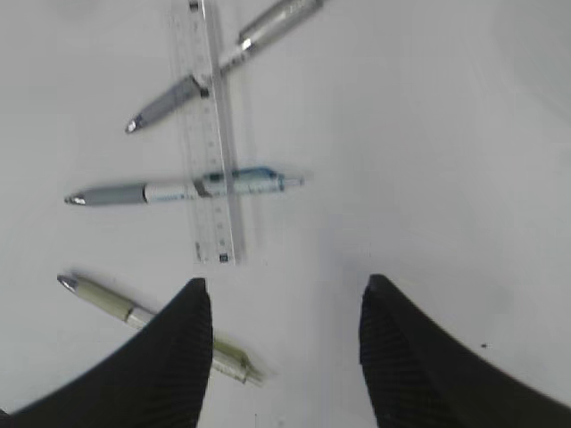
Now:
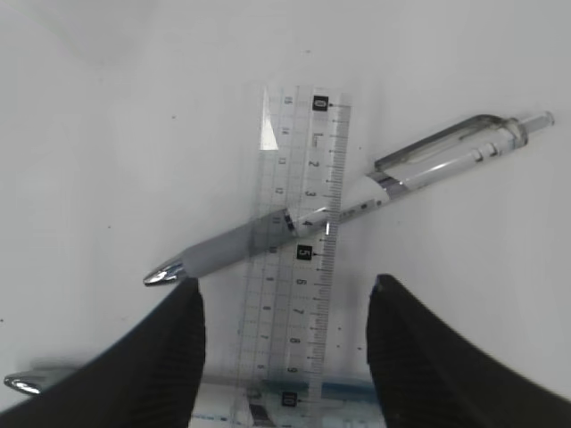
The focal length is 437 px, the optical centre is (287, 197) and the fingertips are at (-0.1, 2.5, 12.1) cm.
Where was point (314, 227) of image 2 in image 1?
[206, 79]
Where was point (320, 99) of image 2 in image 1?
[192, 3]
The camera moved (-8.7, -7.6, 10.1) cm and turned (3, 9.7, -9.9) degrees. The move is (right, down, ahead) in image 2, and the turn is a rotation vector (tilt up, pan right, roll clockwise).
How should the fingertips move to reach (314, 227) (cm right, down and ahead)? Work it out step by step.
Same point in image 1: (206, 79)
Lens distortion: small
Corrected for the turn = (206, 79) rotated by (-3, -9.7, 9.9) degrees = (149, 80)
Parallax in x = 149 - 314 = -165 px
Pixels from centre = 149 - 287 = -138 px
Depth = (focal length × move right - pixels from centre × move ahead) / parallax = (437 × (-8.7) - (-138) × 10.1) / (-165) = (-3801.9 - (-1393.8)) / (-165) = -2408.1 / (-165) = 14.6 cm
Right of the camera = (x - centre x) × depth / focal length = (314 - 287) × 14.6 / 437 = 0.9 cm
Down from the camera = (y - centre y) × depth / focal length = (227 - 197) × 14.6 / 437 = 1.0 cm
From the fingertips = (right, down, depth) - fingertips = (0.9, 1.0, 14.6) - (-0.1, 2.5, 12.1) = (1.0, -1.5, 2.5) cm
If I closed now, would that point be between the fingertips? no
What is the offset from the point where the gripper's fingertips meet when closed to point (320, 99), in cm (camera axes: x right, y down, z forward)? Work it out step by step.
Same point in image 1: (192, 3)
Lens distortion: small
Corrected for the turn = (192, 3) rotated by (-3, -9.7, 9.9) degrees = (149, 2)
Parallax in x = 149 - 320 = -171 px
Pixels from centre = 149 - 287 = -138 px
Depth = (focal length × move right - pixels from centre × move ahead) / parallax = (437 × (-8.7) - (-138) × 10.1) / (-171) = (-3801.9 - (-1393.8)) / (-171) = -2408.1 / (-171) = 14.1 cm
Right of the camera = (x - centre x) × depth / focal length = (320 - 287) × 14.1 / 437 = 1.1 cm
Down from the camera = (y - centre y) × depth / focal length = (99 - 197) × 14.1 / 437 = -3.2 cm
From the fingertips = (right, down, depth) - fingertips = (1.1, -3.2, 14.1) - (-0.1, 2.5, 12.1) = (1.2, -5.7, 2.0) cm
If I closed now, would that point be between the fingertips? no
